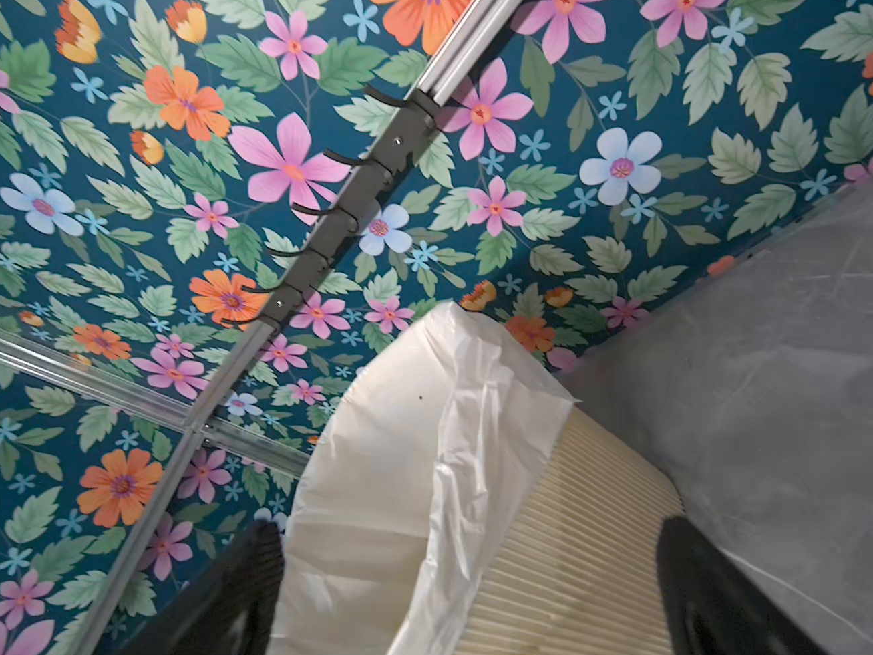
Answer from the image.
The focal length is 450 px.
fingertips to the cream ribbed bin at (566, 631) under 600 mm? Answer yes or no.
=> yes
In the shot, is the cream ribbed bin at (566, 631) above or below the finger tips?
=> below
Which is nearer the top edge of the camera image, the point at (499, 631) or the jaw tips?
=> the jaw tips
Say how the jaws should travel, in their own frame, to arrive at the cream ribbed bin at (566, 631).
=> 69 mm right, 227 mm down and 104 mm forward
